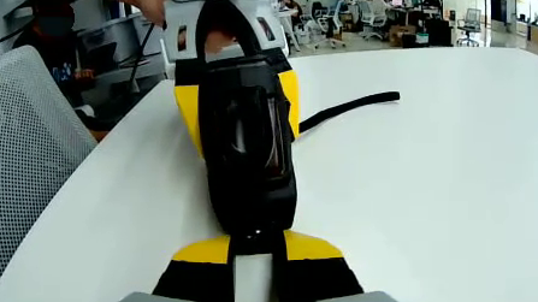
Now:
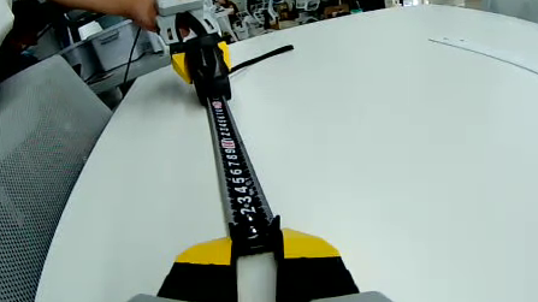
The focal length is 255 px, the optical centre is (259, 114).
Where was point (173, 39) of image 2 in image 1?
[187, 50]
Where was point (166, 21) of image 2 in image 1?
[182, 11]
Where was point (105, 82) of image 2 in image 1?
[138, 69]
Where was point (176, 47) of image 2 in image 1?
[189, 69]
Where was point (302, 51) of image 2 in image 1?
[415, 106]
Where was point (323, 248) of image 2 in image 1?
on the gripper
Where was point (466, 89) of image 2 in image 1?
out of view
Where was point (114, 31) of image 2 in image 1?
hidden
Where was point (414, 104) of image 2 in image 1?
out of view
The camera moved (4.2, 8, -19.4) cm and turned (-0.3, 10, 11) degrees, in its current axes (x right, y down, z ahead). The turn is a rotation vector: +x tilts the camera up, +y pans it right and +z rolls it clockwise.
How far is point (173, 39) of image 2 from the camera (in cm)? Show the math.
Same point in image 1: (187, 50)
Lens distortion: too large to triangulate
Depth: about 35.6 cm
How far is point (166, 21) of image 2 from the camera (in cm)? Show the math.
Same point in image 1: (182, 11)
Lens distortion: too large to triangulate
Depth: about 35.4 cm
